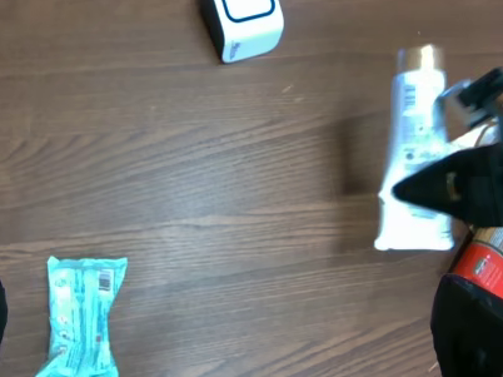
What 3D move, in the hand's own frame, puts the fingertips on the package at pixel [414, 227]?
Right by 21.4 cm, down by 18.6 cm and forward by 27.9 cm
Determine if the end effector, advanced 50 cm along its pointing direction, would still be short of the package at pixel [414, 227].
No
